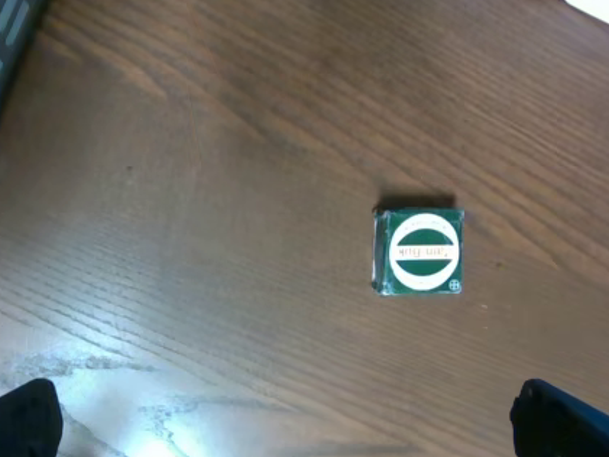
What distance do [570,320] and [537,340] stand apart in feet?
0.117

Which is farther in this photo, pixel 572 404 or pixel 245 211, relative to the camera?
pixel 245 211

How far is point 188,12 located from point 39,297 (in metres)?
0.225

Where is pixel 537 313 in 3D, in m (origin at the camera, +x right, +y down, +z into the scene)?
(0.196, 0.072, 0.401)

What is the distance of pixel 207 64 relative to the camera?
0.334 meters

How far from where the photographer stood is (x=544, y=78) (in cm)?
39.5

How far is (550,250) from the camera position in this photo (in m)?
0.402

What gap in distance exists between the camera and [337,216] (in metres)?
0.360

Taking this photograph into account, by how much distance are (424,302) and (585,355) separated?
16.0 cm

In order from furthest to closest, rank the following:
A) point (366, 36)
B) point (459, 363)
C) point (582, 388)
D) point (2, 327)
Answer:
point (582, 388), point (459, 363), point (366, 36), point (2, 327)

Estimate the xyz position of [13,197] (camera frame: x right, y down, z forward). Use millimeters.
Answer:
(-197, -21, 308)

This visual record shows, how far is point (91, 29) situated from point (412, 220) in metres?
0.260

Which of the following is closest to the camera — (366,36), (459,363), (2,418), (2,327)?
(2,418)

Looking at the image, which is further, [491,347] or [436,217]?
[491,347]

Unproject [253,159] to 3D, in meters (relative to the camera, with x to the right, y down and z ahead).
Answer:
(-0.037, -0.050, 0.344)

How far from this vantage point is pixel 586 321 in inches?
16.24

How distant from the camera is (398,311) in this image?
14.70 inches

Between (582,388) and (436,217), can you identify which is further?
(582,388)

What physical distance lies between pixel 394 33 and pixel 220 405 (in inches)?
12.21

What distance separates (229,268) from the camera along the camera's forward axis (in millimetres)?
343

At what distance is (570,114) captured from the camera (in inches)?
15.82

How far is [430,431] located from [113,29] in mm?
388

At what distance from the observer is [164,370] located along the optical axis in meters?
0.334
